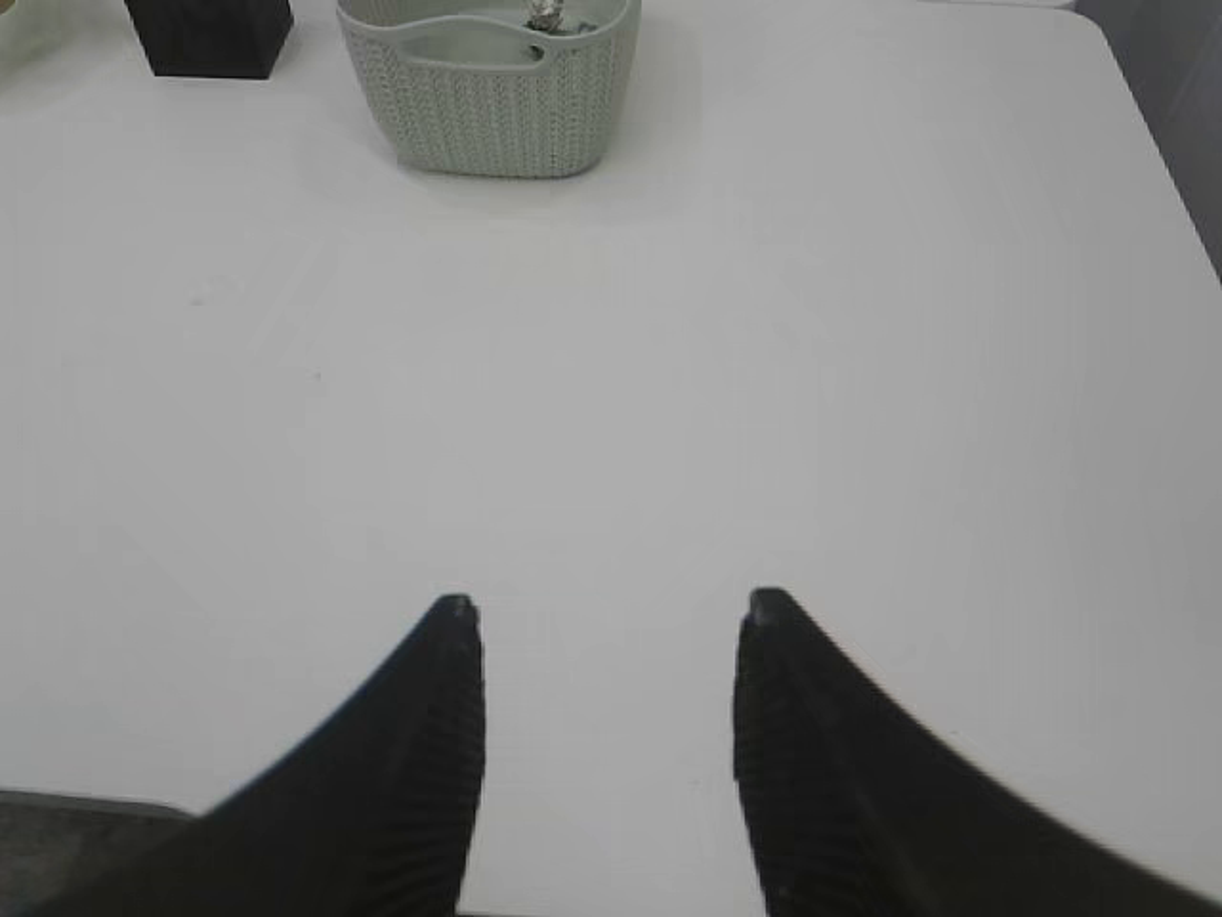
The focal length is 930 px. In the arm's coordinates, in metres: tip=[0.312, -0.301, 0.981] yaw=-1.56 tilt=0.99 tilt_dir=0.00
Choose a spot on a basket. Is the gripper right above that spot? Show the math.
Basket: pixel (491, 111)
Spot straight below the gripper: (584, 865)
Gap right in the picture: about -0.047 m
Gap up in the picture: about 0.351 m
Picture right, in the arm's axes = (cos(yaw), sin(yaw)) = (cos(-1.56), sin(-1.56)) = (0.011, -1.000)
Picture up, in the arm's axes = (-sin(yaw), cos(yaw)) = (1.000, 0.011)
Move = gap right * picture right + gap up * picture up = -0.047 * (0.011, -1.000) + 0.351 * (1.000, 0.011) = (0.350, 0.051) m
Goal = tip + move = (0.312, -0.301) + (0.350, 0.051) = (0.662, -0.250) m
Length of the move = sqrt(0.350^2 + 0.051^2) = 0.354 m
Lined up (within 0.02 m)? 0.354 >= 0.02, so no
